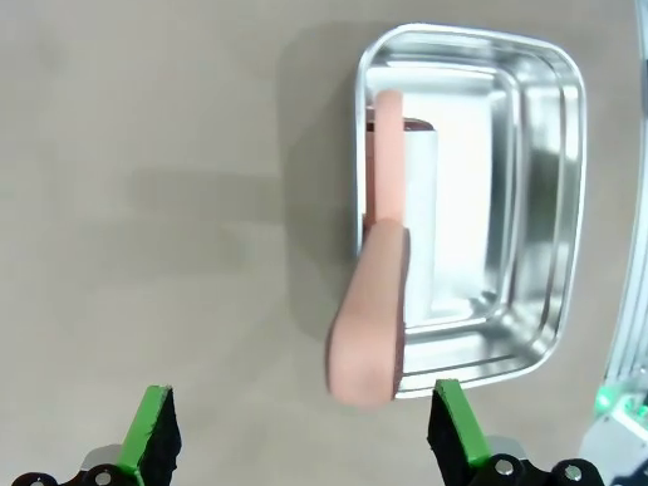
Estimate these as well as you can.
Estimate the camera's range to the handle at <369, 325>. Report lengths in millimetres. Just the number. 104
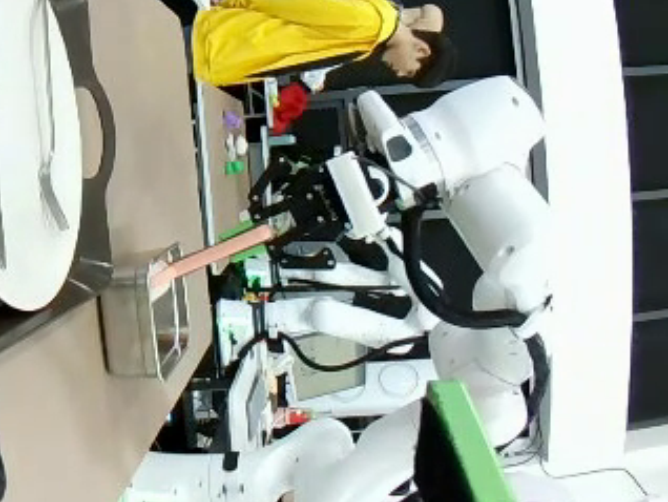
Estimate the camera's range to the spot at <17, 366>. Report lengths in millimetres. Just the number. 509
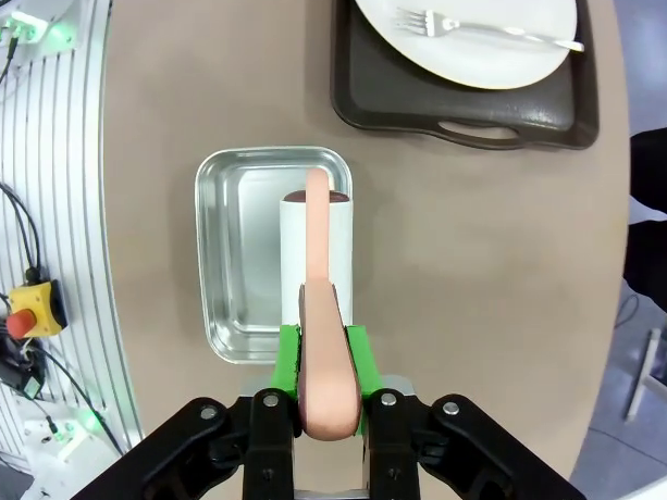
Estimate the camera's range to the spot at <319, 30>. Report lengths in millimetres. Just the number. 337
